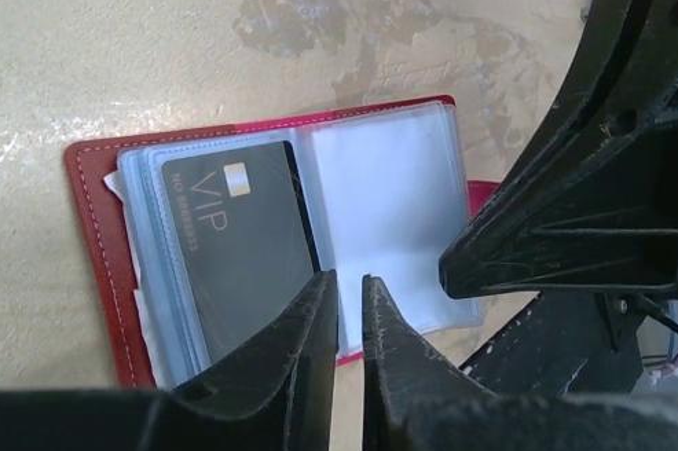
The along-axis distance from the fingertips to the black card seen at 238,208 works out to 38mm.
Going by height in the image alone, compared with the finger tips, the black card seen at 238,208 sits higher.
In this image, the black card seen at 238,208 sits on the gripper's left.
